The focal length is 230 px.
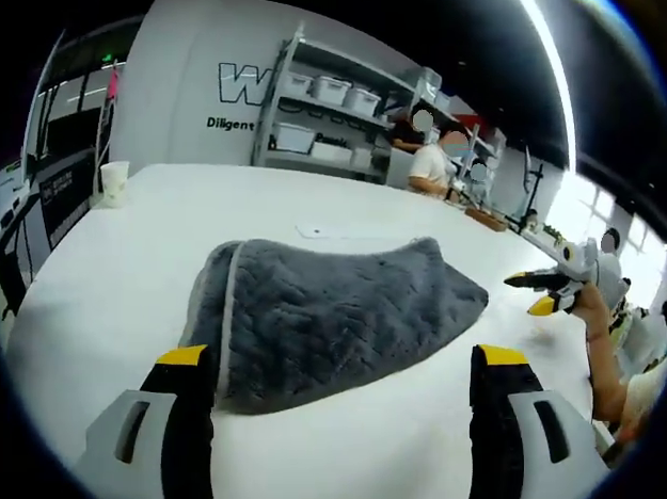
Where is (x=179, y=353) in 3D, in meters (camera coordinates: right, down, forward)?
(-0.073, 0.049, 0.081)

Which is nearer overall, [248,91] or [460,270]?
[460,270]

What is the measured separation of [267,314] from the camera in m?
0.166

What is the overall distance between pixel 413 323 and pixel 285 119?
258.5 centimetres

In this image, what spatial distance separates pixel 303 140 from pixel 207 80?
128.7 cm

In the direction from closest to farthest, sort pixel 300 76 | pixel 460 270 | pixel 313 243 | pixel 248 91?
pixel 313 243, pixel 460 270, pixel 300 76, pixel 248 91

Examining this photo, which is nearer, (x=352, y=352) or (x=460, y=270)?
(x=352, y=352)

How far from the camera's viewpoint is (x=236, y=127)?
6.564 ft

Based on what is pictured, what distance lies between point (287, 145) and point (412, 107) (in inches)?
57.30

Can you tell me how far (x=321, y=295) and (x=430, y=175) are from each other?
4.814ft

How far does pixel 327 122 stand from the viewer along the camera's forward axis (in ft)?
7.976

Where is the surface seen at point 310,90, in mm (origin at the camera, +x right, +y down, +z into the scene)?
(-243, -1561, 1809)

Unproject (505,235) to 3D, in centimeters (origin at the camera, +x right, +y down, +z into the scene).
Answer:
(107.3, -9.2, 111.6)

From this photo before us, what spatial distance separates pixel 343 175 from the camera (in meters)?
2.803

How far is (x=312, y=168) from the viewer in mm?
2573

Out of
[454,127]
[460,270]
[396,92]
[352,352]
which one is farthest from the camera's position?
[396,92]

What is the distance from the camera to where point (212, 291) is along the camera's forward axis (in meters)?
0.177

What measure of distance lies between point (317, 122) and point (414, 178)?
160.1 cm

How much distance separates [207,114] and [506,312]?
104.21 inches

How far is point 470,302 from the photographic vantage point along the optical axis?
0.260 m

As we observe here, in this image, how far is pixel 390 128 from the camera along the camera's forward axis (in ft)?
7.060

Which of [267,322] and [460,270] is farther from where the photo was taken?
[460,270]

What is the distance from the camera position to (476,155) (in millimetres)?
3603
